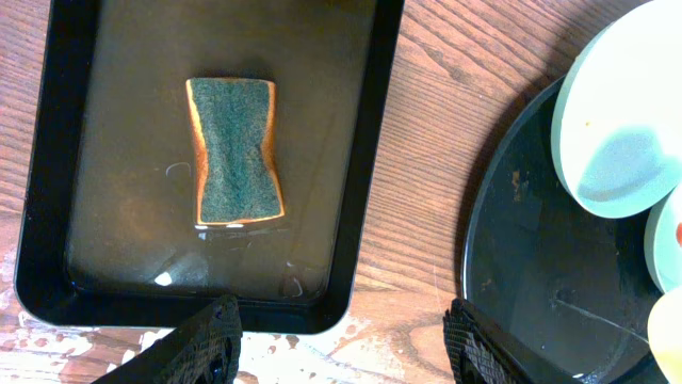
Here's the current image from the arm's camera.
What depth does the camera see the point at x=506, y=239 at? (Unit: centimeters) Write numbers in words.

thirty-one centimetres

Which is the closer of the two, the point at x=371, y=86 or the point at x=223, y=142?

the point at x=223, y=142

the point at x=62, y=213 vs the point at x=484, y=114, which is further away

the point at x=484, y=114

How far apart, point to point, are the point at x=506, y=239 and the point at x=371, y=86? (Unit: centimeters) Write numbers in words.

eighteen centimetres

